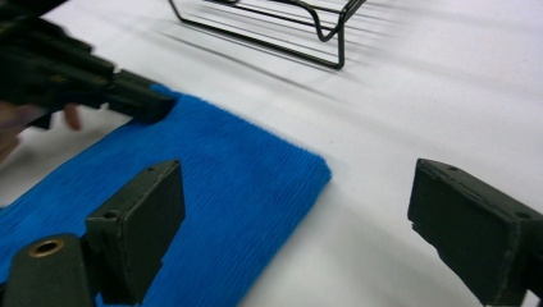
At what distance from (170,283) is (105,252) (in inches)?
3.01

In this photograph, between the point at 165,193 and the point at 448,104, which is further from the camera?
the point at 448,104

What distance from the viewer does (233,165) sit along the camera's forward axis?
0.527 ft

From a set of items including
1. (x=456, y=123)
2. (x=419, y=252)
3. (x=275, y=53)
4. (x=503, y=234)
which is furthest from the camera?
(x=275, y=53)

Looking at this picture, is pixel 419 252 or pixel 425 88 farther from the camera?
pixel 425 88

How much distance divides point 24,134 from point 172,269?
0.714 ft

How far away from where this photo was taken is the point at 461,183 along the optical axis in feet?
0.25

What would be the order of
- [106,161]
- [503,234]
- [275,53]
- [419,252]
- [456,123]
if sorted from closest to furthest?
[503,234] → [419,252] → [456,123] → [106,161] → [275,53]

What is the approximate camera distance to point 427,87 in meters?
0.18

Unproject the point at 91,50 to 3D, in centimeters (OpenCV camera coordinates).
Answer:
(-12.9, -7.4, 19.9)

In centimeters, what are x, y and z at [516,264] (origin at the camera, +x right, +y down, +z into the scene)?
(5.5, 2.5, 6.1)

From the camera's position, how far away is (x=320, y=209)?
14.7 centimetres

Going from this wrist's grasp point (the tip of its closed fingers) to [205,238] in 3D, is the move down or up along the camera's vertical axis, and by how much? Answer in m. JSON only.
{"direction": "down", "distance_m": 0.036}

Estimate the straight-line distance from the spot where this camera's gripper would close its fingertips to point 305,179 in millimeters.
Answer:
35

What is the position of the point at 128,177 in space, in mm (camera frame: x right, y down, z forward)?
(-88, 15, 172)

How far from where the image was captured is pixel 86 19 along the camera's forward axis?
36.5cm

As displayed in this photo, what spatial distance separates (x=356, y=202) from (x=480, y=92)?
0.346ft

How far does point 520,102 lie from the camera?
0.16 meters

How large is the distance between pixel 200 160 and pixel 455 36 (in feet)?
0.65

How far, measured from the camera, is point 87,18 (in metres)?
0.36

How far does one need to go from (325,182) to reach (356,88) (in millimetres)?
78

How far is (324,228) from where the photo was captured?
14.1cm

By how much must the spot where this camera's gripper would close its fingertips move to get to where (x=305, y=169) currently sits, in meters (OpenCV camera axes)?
(0.009, 0.002, 0.036)

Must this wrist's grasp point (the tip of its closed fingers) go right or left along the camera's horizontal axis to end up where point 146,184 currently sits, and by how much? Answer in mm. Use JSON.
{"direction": "left", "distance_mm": 43}

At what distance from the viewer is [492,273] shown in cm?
6.5

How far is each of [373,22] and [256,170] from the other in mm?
167

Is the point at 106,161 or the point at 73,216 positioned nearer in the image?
the point at 73,216
